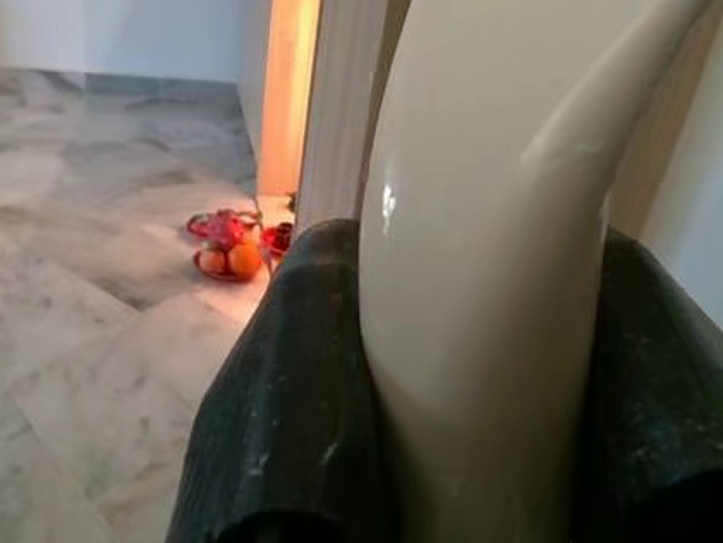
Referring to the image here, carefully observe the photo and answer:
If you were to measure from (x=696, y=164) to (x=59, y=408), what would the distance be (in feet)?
3.311

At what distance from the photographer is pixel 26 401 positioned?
111.9 cm

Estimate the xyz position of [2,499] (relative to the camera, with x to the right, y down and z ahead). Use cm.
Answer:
(-48.5, 30.7, 95.1)

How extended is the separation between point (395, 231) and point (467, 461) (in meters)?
0.021

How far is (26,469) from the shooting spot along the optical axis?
0.999 meters

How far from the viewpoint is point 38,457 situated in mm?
1020

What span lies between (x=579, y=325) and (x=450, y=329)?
11 mm

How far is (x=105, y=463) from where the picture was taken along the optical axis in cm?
103.2

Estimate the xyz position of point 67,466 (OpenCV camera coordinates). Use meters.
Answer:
(-0.424, 0.281, 1.015)

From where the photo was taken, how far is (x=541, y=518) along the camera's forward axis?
0.065 metres

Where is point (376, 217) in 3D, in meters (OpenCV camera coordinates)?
(0.001, -0.005, 0.062)

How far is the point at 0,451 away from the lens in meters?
1.023

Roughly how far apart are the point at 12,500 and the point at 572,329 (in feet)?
3.485

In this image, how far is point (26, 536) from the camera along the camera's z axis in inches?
35.82

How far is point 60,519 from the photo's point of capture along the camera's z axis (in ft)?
3.078

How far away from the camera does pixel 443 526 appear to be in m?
0.064
